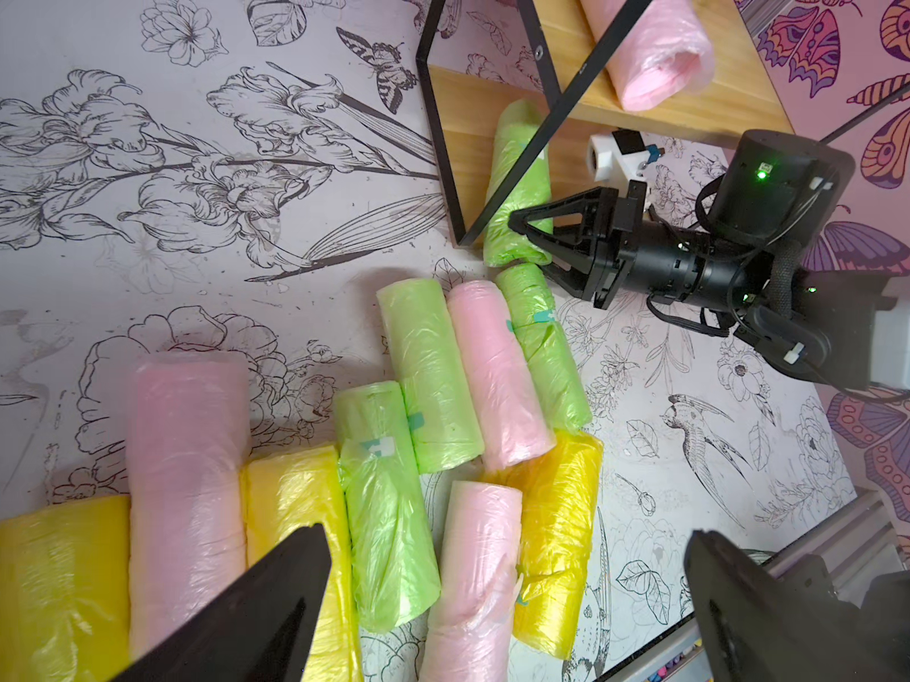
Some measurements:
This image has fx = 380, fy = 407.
Quick check: fingertips to the green roll at (508, 240), along the approach axis, how far (cm)? No need to be exact. 27 centimetres
